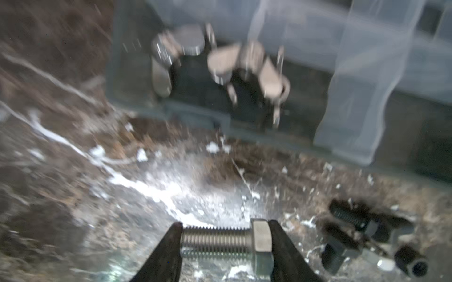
> To get my fingers lined up with the black nut @ (412, 262), which way and how far do I move sideways?
(A) left 16.7 cm
(B) right 16.7 cm
(B)
> Along the gripper's pointing direction, how far is the fingertip plane from the black nut @ (412, 262)?
(A) 2.0 cm
(B) 1.0 cm
(A)
> Camera frame question: should the TCP go up or down to point at the black nut @ (412, 262)?
(A) up
(B) down
(B)
